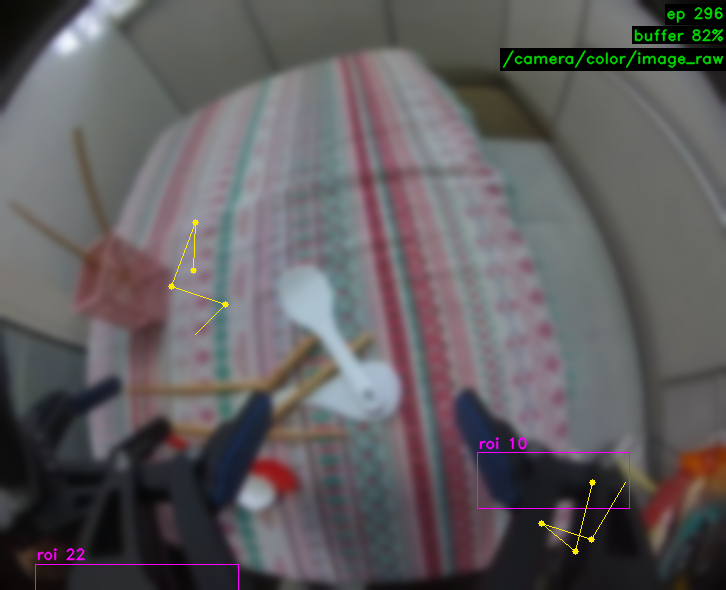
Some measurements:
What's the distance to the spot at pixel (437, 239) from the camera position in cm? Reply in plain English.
Approximately 23.2 cm.
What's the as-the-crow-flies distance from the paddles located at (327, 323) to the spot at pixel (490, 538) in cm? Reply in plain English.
The distance is about 23.2 cm.
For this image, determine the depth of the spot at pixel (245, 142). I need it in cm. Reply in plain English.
32.9 cm.
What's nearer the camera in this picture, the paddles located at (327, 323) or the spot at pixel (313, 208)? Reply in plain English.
That's the paddles located at (327, 323).
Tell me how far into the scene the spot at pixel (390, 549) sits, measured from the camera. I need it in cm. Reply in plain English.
It's 17.2 cm away.
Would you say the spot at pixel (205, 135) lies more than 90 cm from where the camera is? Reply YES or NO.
NO
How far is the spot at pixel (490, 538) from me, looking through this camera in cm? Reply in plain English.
Roughly 16.0 cm.
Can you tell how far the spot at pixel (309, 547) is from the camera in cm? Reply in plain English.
About 18.0 cm from the camera.
